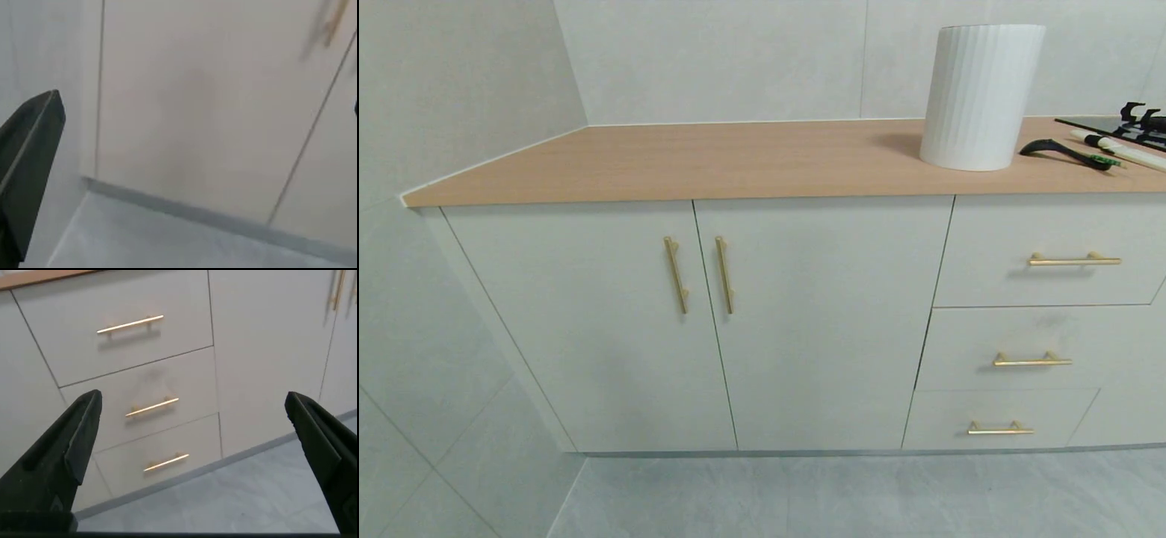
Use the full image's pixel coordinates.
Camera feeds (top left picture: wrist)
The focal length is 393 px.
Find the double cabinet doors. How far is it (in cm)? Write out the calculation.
Position in the image: (282, 78)
Endpoints: (104, 48), (340, 61)
Span in the image = √((340 - 104)² + (61 - 48)²) = 236 px
Physical span ≈ 40.4 cm
Distance = focal length · physical span / span in the image = 393 · 40.4 / 236 = 67.3 cm
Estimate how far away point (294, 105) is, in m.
0.70
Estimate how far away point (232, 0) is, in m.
0.61
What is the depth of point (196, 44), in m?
0.66
